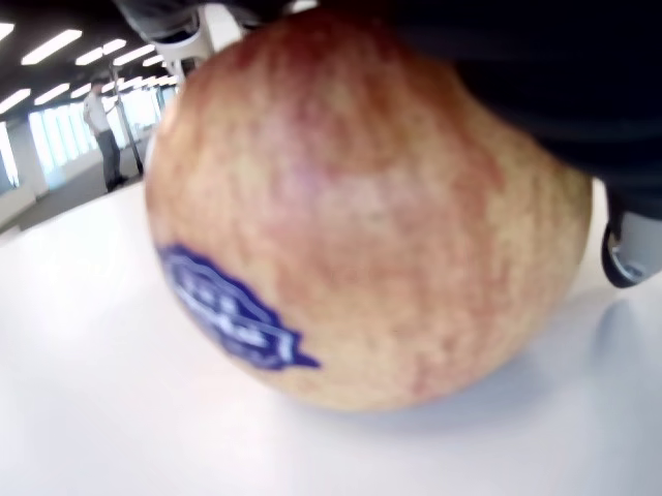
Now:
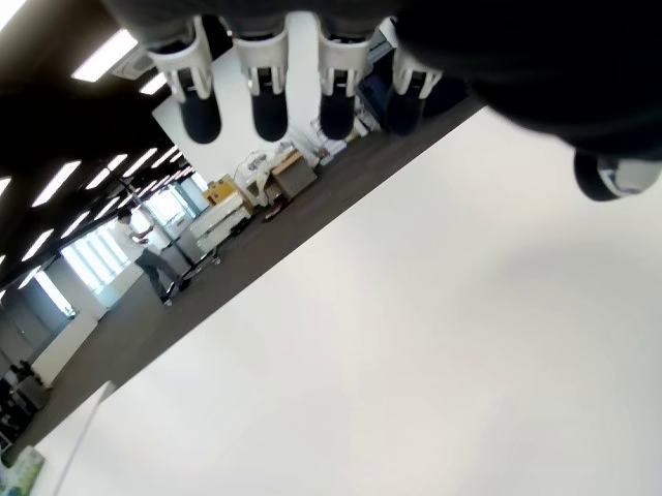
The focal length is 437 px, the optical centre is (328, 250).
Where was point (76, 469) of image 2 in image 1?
out of view
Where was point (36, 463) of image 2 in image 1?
out of view
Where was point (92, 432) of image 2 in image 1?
out of view
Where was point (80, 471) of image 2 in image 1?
out of view
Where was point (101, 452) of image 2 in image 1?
out of view
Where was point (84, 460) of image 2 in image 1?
out of view
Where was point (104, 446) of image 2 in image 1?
out of view
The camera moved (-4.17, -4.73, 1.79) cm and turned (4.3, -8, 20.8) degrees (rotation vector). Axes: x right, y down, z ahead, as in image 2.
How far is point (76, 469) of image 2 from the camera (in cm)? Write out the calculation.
In image 1: out of view, so can't triangulate
Depth by eye ≈ 35.2 cm
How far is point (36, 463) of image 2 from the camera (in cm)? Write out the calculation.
In image 1: out of view, so can't triangulate
Depth by eye ≈ 43.7 cm
